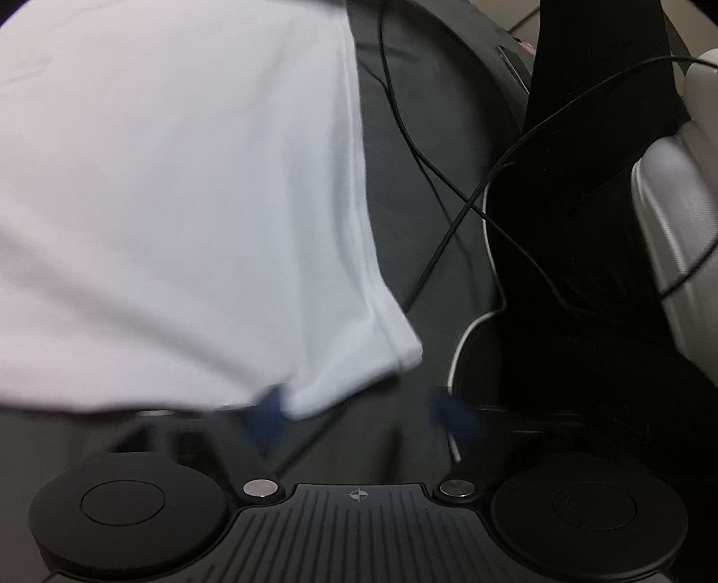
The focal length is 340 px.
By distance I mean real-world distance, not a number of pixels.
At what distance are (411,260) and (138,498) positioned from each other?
241 mm

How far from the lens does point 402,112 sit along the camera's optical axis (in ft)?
0.97

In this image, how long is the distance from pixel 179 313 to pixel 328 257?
104 millimetres

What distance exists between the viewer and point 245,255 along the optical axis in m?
0.20

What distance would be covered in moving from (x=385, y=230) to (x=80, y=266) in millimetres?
214

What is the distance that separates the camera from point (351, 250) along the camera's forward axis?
9.27 inches

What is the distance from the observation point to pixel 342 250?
0.23 metres

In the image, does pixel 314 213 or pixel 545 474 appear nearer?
pixel 545 474

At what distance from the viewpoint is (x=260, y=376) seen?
0.19 meters

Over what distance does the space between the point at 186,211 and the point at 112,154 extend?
71mm

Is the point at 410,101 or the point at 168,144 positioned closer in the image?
the point at 168,144

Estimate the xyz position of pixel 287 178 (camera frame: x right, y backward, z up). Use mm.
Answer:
(-50, -216, 92)

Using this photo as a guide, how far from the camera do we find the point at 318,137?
0.764 ft

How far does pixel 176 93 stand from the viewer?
18.1cm

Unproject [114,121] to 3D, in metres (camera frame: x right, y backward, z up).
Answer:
(-0.168, -0.157, 0.130)

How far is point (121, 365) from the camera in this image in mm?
148

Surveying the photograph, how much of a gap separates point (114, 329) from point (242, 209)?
4.22 inches

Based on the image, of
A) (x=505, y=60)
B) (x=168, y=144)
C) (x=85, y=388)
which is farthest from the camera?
(x=505, y=60)

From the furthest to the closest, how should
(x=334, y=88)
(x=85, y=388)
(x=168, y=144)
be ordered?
(x=334, y=88) > (x=168, y=144) > (x=85, y=388)

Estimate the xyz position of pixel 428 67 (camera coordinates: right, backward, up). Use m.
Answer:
(0.087, -0.344, 0.314)

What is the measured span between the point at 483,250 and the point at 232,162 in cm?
23.7

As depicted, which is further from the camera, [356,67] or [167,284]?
[356,67]

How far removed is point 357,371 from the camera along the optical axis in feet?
0.71
